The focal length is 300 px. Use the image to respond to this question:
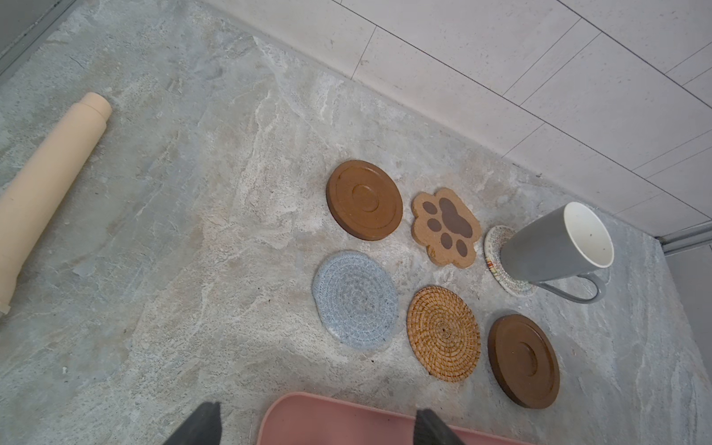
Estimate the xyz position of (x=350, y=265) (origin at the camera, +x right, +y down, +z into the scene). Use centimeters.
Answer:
(-0.9, 4.9, 35.9)

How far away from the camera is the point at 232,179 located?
341 mm

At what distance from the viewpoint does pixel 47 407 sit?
0.625 feet

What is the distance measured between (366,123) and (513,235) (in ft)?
0.895

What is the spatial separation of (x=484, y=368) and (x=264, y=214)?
327 mm

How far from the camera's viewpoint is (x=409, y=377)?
0.338m

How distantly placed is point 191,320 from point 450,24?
499 mm

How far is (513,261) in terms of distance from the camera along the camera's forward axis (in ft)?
1.527

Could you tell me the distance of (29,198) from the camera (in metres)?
0.215

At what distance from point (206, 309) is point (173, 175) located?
143 millimetres

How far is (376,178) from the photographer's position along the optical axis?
43.2 cm

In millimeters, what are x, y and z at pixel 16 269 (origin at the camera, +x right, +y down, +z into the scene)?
(-263, 33, 199)

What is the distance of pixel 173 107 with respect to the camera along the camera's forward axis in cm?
34.6

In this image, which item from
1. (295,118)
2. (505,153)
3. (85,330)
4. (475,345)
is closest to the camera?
(85,330)

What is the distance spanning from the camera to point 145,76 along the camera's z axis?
0.346 m

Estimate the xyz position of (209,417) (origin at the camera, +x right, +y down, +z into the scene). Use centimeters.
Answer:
(-4.1, 5.1, 7.7)

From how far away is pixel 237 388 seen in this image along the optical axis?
0.837ft

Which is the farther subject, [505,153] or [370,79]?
[505,153]

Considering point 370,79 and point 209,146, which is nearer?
point 209,146

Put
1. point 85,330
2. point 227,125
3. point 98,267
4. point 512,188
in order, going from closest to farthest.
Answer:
point 85,330 → point 98,267 → point 227,125 → point 512,188

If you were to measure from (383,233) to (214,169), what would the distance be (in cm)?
22.0

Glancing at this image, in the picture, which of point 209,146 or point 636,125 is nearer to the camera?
point 209,146

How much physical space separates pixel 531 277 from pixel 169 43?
0.578m
